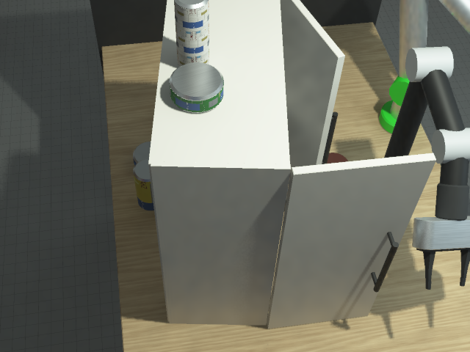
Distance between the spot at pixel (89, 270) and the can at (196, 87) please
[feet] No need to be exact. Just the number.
5
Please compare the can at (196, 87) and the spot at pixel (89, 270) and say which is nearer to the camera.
can at (196, 87)
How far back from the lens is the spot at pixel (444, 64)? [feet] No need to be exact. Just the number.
4
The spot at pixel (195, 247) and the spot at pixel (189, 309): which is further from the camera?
spot at pixel (189, 309)
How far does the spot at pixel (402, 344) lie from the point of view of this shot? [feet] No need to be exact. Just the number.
4
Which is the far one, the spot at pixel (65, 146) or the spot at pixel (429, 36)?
spot at pixel (429, 36)
